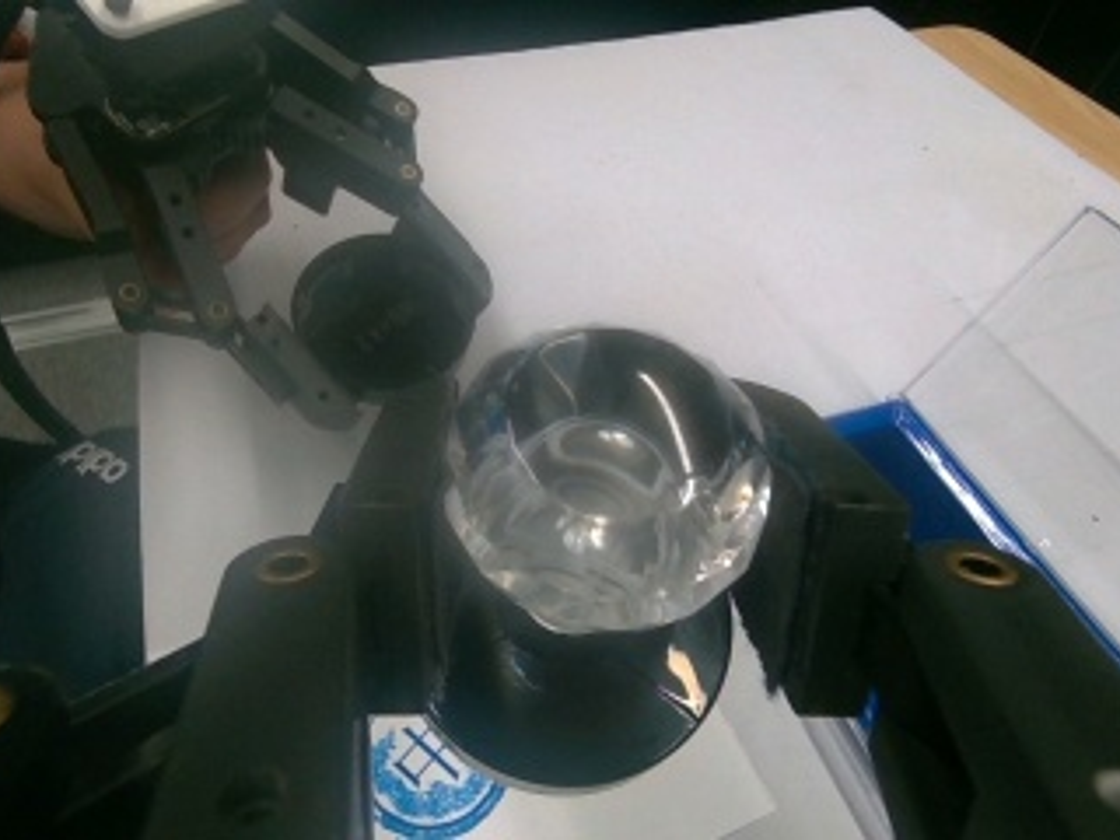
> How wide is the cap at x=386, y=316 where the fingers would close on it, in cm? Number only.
4.9
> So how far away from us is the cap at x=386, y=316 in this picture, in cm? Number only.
22.2
